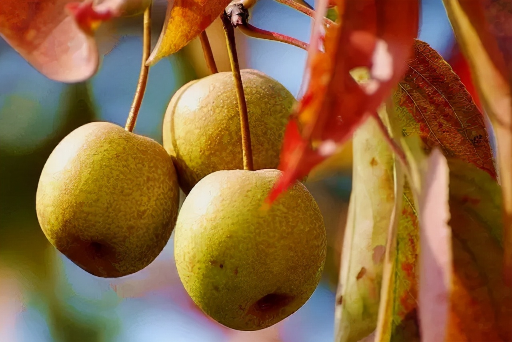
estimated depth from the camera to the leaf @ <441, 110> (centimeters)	15.0
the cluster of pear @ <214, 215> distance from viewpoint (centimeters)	15.3
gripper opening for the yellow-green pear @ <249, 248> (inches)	1.2
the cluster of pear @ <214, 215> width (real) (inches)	2.3
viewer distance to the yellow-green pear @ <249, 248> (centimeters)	15.0
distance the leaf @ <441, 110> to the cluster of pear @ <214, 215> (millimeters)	48
